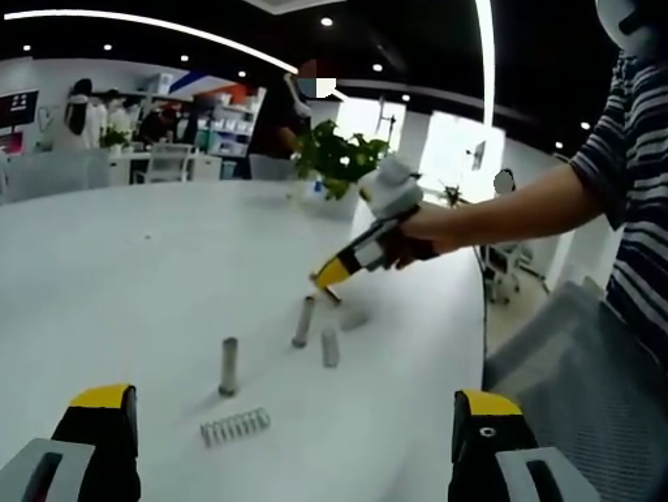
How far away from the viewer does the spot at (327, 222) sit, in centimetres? 84.6cm.
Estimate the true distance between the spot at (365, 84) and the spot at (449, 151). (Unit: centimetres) 207.9cm.
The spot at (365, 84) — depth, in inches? 185.7in.
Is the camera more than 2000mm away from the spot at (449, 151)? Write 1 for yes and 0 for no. 1
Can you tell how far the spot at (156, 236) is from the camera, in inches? 18.0in.
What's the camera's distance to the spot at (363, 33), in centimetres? 308.5cm.
